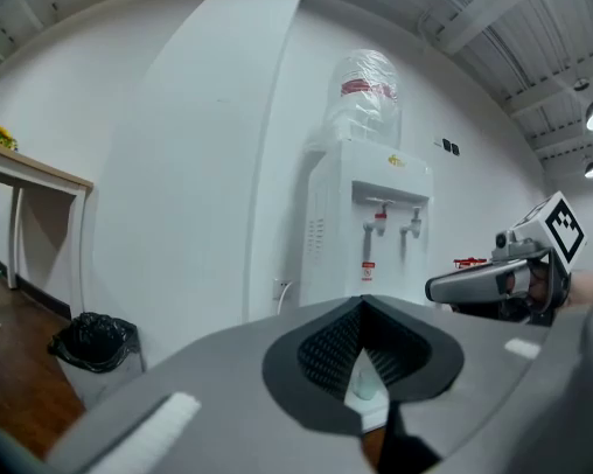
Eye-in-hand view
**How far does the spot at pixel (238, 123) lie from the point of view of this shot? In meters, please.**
0.482 m

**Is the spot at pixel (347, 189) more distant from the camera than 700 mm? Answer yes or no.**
no

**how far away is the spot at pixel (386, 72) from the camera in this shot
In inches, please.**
15.4 in

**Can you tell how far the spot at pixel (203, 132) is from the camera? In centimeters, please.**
46.2 cm

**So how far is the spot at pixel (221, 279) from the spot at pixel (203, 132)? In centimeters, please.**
44.5 cm

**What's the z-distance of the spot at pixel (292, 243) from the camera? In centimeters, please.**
77.0 cm

